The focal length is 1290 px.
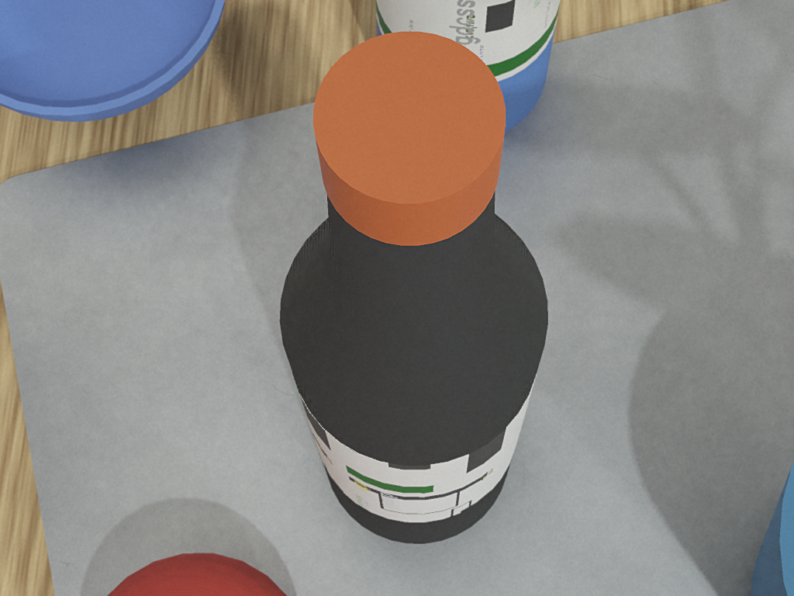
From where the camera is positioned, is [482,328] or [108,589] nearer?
[482,328]

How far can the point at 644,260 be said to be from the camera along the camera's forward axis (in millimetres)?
439

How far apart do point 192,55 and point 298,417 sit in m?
0.126

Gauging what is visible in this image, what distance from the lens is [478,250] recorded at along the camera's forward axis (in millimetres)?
229

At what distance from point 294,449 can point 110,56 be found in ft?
0.529

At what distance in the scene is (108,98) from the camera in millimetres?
459

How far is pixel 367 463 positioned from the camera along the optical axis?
308 millimetres

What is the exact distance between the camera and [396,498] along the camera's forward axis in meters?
0.339

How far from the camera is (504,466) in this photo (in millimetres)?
359

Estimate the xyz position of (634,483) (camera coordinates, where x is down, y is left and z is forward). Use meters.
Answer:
(0.059, -0.076, 0.413)

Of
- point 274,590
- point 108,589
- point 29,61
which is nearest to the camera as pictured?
point 274,590

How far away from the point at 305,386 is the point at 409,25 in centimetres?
15.5

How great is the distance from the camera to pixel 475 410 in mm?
274

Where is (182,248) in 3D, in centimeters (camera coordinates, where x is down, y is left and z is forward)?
(-1.7, 7.4, 44.4)

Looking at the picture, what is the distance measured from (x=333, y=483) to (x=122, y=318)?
10.1cm

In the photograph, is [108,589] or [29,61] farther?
[29,61]

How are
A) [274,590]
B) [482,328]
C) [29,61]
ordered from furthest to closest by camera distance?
[29,61]
[274,590]
[482,328]

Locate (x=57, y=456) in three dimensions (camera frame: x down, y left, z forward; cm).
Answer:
(5.2, 11.0, 42.0)

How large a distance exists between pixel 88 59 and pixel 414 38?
0.290 metres

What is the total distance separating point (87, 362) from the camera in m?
0.431

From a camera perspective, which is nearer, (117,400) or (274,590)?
(274,590)

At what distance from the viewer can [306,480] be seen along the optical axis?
41.6 centimetres

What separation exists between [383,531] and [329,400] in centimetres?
13.2
